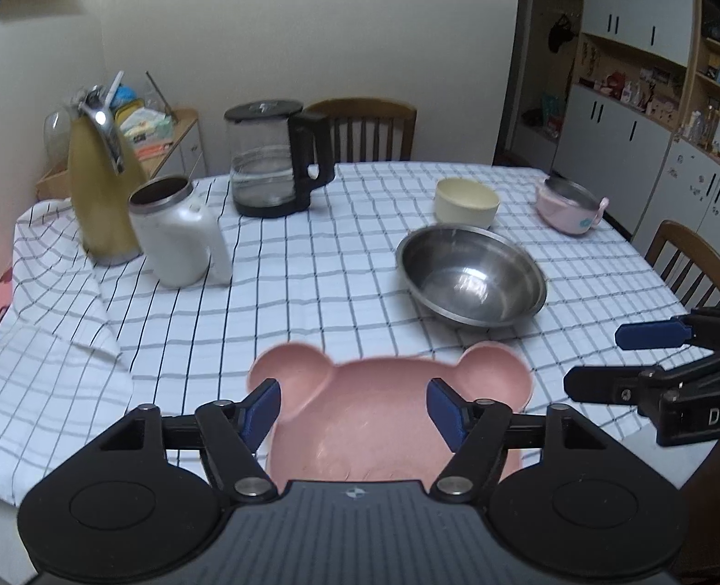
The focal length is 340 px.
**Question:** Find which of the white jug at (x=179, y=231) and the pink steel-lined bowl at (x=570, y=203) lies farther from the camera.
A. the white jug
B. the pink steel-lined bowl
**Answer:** B

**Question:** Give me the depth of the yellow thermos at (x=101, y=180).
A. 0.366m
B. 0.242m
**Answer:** A

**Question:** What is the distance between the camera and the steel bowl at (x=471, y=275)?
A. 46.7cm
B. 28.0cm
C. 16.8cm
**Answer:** A

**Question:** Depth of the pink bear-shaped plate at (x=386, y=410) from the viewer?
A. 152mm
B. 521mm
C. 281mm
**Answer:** C

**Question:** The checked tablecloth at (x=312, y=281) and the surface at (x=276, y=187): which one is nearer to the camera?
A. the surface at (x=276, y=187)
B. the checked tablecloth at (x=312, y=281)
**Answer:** B

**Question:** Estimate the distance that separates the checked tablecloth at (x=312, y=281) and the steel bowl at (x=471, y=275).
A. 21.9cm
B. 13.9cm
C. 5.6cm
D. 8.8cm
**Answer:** A

